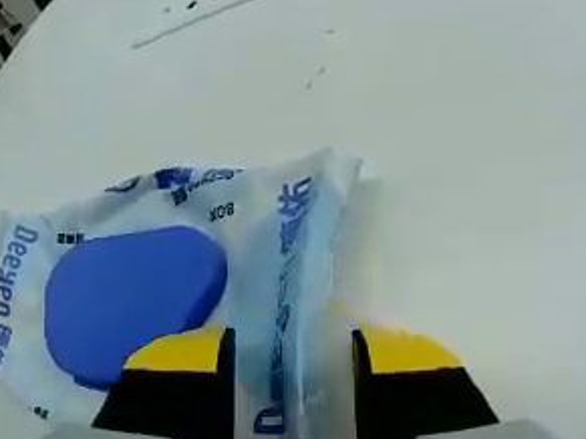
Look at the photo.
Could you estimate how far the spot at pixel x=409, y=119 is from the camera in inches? 6.4 inches
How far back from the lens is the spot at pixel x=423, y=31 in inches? 7.1 inches
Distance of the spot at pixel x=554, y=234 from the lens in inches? 4.5 inches
